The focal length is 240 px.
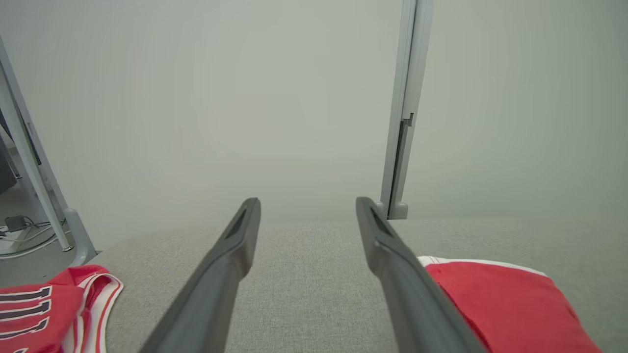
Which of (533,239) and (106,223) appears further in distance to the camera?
(106,223)

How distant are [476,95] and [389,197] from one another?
35.9 centimetres

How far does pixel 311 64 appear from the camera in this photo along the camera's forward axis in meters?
0.582

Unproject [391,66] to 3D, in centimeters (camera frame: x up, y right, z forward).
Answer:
(29.8, 19.0, 58.8)

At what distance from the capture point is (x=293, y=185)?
2.345 ft

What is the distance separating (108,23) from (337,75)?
0.549 metres

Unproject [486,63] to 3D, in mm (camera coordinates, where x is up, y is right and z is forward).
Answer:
(307, 427, 582)

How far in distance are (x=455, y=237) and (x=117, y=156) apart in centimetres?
84.1

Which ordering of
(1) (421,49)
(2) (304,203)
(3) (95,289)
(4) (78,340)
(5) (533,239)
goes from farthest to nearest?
(2) (304,203) > (1) (421,49) > (5) (533,239) > (3) (95,289) > (4) (78,340)

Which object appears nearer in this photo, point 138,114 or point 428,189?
point 138,114

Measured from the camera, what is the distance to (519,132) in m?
0.654

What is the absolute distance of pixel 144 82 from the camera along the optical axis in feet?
1.921

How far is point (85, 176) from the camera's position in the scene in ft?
2.240

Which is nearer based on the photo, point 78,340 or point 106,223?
point 78,340

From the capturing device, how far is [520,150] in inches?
26.62

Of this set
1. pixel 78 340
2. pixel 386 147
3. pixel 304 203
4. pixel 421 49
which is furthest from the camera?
pixel 304 203

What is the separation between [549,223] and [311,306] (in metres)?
0.438

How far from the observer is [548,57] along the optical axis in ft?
1.883

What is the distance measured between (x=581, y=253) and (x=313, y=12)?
653 mm

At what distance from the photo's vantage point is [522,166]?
69.8 centimetres

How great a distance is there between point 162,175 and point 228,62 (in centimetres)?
37.4

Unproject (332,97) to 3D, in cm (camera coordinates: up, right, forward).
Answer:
(23.0, 4.6, 61.6)

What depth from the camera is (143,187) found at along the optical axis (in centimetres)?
70.5
